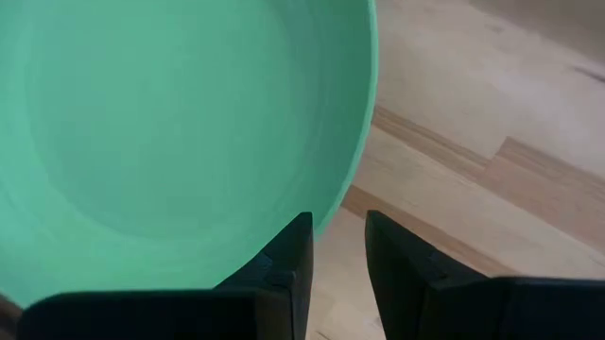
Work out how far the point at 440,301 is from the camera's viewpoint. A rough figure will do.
The point at 440,301 sits about 0.05 metres away.

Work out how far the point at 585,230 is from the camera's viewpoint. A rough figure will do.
The point at 585,230 sits about 0.14 metres away.

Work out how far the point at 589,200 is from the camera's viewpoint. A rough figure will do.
The point at 589,200 sits about 0.14 metres away.

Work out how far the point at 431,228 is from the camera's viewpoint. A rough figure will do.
The point at 431,228 sits about 0.15 metres away.

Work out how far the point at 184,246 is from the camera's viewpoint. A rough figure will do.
The point at 184,246 sits about 0.17 metres away.

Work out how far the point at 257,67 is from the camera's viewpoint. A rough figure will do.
The point at 257,67 sits about 0.16 metres away.

